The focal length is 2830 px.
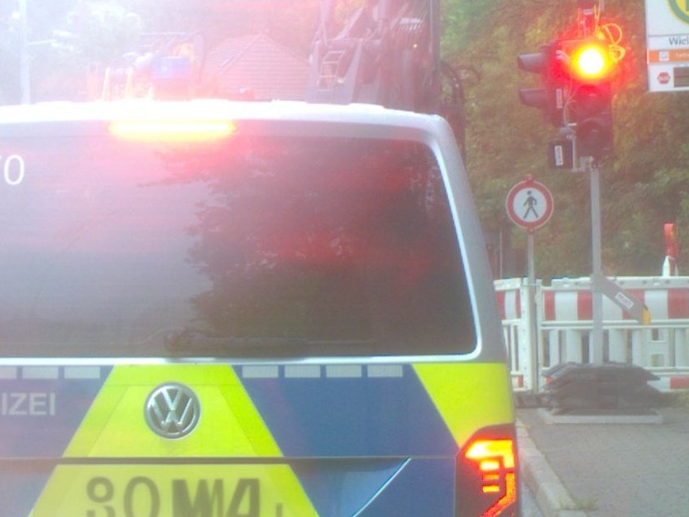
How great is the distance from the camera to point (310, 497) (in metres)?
7.02

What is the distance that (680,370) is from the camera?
955 inches

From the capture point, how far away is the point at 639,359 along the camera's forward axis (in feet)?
79.9

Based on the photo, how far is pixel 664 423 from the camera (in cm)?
2222

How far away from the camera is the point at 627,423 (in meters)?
22.2

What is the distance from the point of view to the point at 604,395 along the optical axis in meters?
24.3

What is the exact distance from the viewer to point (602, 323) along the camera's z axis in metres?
24.5

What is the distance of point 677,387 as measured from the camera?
24.1m
